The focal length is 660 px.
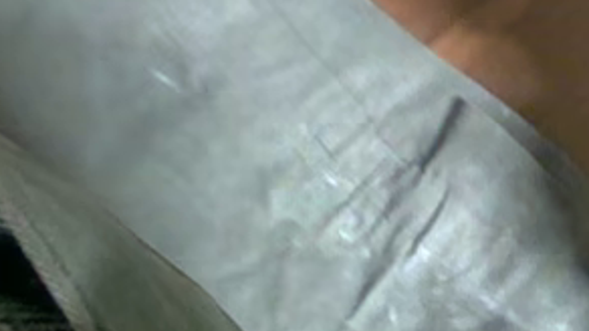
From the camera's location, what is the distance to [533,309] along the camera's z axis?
0.824ft

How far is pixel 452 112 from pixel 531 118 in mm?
32

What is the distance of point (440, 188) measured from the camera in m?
0.256

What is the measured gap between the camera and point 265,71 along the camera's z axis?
253 millimetres

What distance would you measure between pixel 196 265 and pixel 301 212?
1.70 inches

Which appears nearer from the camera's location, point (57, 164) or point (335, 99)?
point (57, 164)

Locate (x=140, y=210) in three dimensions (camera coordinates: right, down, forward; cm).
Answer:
(-5.6, 1.6, 23.1)

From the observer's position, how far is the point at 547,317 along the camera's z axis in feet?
0.825

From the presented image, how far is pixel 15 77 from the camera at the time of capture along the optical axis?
0.766ft

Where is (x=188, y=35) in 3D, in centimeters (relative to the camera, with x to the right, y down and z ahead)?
(-4.1, -4.9, 25.1)

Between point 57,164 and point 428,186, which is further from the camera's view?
point 428,186

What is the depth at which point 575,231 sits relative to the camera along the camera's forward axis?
10.29 inches

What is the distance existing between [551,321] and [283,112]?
127 mm

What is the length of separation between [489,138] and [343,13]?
0.074 m

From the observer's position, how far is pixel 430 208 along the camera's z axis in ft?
0.831

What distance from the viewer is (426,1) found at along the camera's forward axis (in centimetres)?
27.4

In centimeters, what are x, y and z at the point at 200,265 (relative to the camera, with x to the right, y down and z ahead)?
(-3.4, 3.6, 23.1)

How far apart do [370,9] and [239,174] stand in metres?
0.085

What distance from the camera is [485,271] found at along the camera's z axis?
0.825 ft

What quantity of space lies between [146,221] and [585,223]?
0.167 metres
